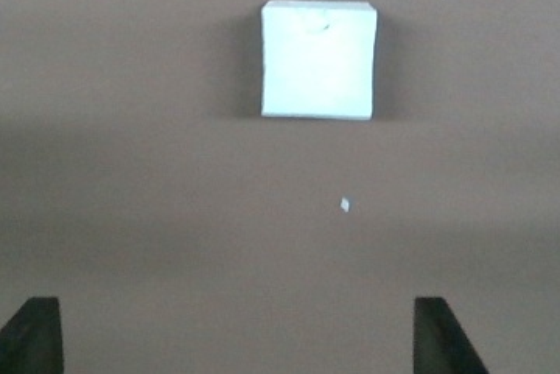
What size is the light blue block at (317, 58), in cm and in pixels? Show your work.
Real size ≈ 6.3 cm
Opposite edges: (315, 118), (319, 2)
Apparent size = √((319 - 315)² + (118 - 2)²) = 116 px
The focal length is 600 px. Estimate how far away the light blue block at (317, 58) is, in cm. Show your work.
Depth = focal length × real size / apparent size = 600 × 6.3 / 116 = 32.6 cm
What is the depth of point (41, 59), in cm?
38.7
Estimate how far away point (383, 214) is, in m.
0.404
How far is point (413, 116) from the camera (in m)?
0.387
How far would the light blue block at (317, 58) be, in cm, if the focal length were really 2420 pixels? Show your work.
Depth = focal length × real size / apparent size = 2420 × 6.3 / 116 = 131.4 cm
